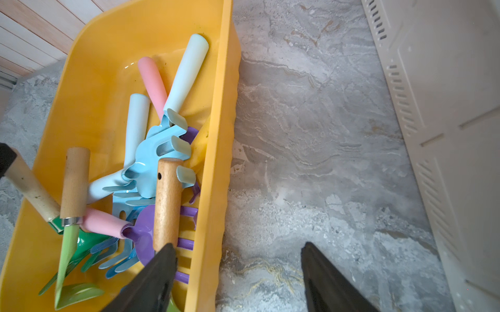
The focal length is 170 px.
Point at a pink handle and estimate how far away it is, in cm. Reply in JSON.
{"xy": [101, 222], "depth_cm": 18.4}
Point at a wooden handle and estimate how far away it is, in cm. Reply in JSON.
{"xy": [169, 185], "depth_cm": 15.6}
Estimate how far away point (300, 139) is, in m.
0.17
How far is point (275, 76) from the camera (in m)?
0.20
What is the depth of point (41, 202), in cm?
17.6
